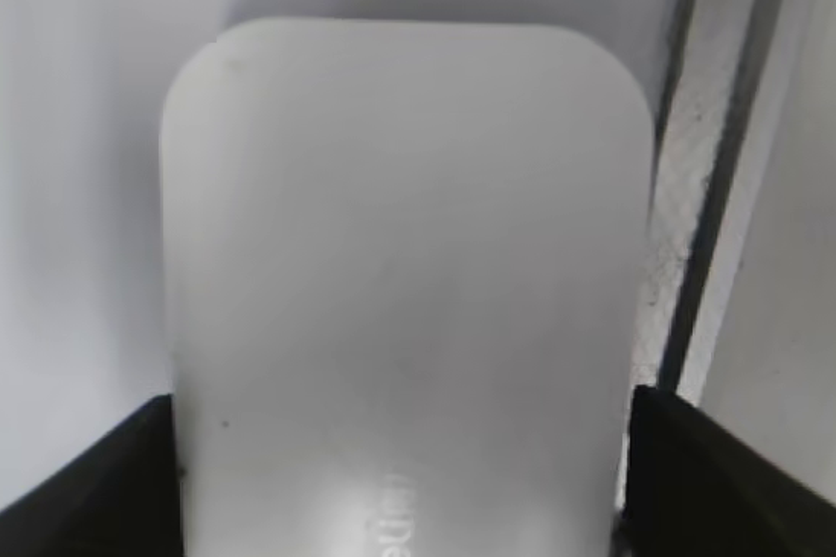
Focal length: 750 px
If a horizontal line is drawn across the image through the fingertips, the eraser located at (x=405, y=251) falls above it.
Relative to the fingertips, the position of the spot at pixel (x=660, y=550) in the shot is lower.
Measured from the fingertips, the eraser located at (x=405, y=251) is 0.038 metres away.
